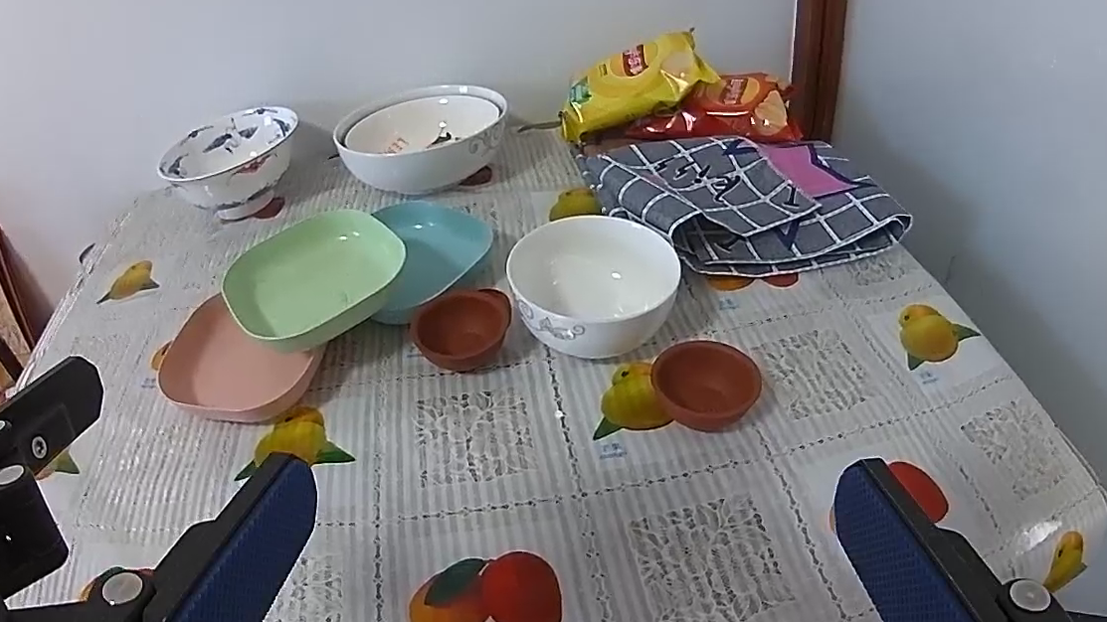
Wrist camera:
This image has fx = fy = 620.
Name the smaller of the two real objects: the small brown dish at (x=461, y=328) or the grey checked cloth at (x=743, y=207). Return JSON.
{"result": "small brown dish"}
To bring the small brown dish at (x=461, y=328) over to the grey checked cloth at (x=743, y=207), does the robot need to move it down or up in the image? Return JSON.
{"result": "up"}
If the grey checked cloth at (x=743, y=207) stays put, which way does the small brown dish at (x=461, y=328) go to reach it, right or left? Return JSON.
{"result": "right"}
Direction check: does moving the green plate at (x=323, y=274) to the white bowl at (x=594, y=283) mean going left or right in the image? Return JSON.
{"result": "right"}
